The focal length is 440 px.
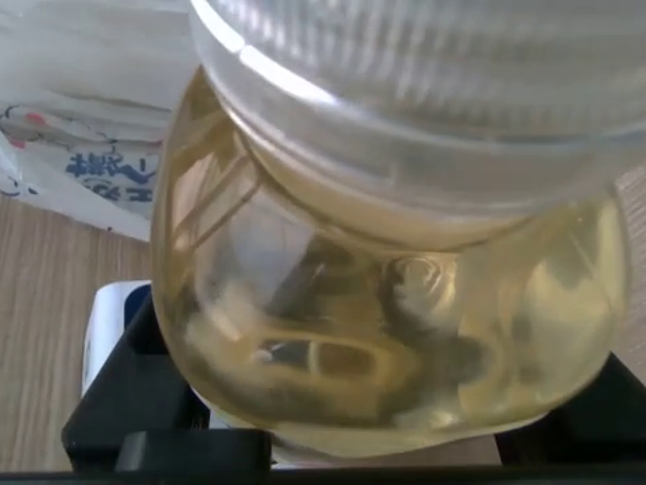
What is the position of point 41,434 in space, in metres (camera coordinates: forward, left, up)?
(0.195, 0.131, -0.090)

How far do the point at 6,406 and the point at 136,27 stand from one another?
294 mm

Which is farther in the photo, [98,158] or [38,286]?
[98,158]

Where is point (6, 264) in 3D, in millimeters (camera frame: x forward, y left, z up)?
(237, 180, -13)

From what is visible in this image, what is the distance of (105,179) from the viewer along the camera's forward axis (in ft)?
0.994

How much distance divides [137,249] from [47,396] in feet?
0.343

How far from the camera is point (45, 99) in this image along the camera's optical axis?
1.023 ft

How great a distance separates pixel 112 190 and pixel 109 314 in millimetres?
142

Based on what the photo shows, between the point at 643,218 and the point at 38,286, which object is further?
the point at 643,218

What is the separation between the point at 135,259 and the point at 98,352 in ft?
0.345

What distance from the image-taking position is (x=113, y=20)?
1.117ft

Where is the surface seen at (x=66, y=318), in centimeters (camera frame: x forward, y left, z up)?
(23.3, 14.2, -4.2)

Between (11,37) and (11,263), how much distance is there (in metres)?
0.181

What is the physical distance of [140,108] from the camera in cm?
35.3

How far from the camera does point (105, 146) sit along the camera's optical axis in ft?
1.057

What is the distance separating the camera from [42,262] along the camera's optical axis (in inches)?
9.73

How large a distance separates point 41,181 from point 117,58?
0.186 metres

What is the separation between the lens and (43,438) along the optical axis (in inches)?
7.66

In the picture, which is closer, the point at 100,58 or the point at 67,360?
the point at 67,360

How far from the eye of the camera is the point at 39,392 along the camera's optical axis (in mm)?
205

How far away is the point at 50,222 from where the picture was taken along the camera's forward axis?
0.265 metres
